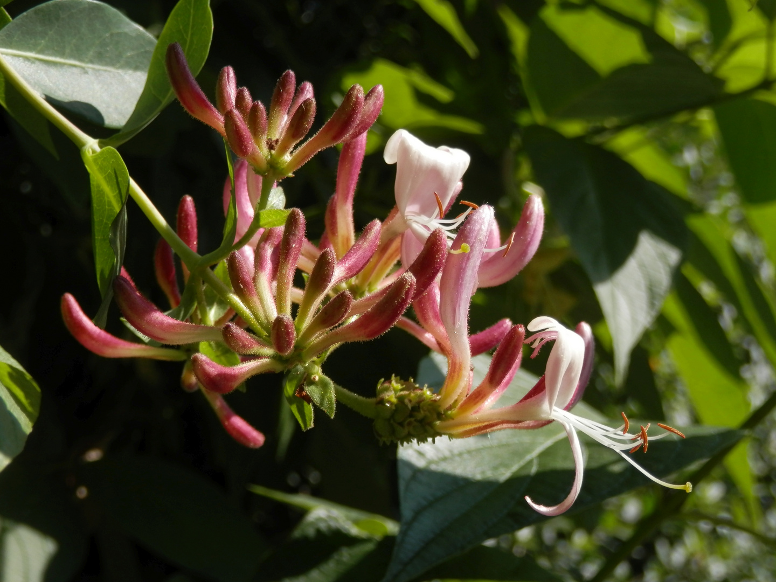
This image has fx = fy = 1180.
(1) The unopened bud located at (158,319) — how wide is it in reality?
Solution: 0.5 cm
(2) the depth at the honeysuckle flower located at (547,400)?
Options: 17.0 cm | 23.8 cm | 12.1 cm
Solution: 23.8 cm
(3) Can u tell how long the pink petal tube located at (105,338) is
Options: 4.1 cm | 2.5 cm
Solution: 2.5 cm
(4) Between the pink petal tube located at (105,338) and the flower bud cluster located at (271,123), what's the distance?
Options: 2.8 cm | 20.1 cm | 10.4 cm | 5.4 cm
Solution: 5.4 cm
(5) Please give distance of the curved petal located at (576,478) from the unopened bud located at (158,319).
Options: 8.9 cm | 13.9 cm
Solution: 8.9 cm
